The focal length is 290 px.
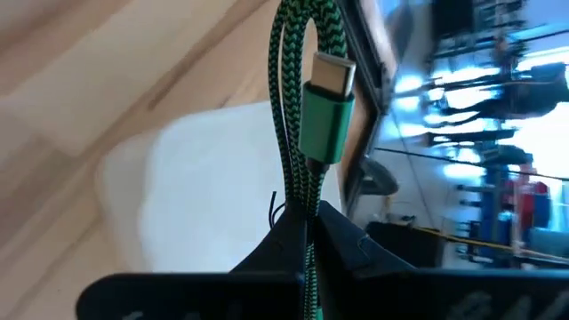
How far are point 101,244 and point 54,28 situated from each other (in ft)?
0.403

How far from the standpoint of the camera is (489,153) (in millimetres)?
3487

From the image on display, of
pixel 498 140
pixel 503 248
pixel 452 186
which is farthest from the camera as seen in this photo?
pixel 452 186

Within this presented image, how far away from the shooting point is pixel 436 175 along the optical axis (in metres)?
3.777

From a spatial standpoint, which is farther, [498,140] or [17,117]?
[498,140]

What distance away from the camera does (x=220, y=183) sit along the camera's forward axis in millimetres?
238

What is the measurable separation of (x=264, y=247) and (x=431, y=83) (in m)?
4.176

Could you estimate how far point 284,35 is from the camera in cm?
8.5

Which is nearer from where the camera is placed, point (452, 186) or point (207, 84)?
point (207, 84)

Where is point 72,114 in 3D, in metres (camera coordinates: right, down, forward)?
(-0.117, -0.027, 0.159)

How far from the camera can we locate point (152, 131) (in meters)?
0.193

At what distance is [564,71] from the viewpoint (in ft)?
9.684

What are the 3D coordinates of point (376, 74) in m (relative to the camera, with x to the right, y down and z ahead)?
(0.145, -0.137, 0.447)

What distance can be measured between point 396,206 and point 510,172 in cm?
176.3

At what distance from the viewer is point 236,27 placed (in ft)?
0.822

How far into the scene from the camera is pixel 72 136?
15.9 cm

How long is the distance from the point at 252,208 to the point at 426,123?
3831 mm

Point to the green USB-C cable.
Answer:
(306, 106)
